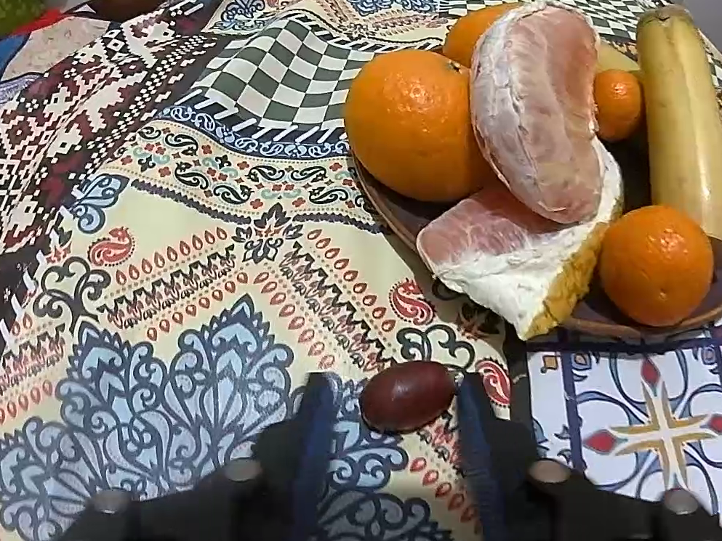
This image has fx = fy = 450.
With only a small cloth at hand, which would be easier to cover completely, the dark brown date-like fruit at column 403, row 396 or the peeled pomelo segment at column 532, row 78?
the dark brown date-like fruit
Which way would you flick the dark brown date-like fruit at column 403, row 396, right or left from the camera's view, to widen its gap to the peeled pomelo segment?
left
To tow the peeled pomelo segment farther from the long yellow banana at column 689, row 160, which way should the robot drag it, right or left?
left
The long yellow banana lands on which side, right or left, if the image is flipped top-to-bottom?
right
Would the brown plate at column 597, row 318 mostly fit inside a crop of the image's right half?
yes
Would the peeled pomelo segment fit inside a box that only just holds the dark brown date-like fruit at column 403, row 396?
no
